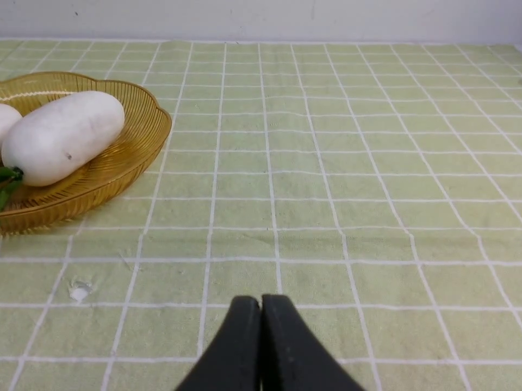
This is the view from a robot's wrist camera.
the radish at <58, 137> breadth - 58 millimetres
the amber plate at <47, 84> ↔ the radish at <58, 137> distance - 138 millimetres
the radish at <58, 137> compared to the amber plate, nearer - The radish
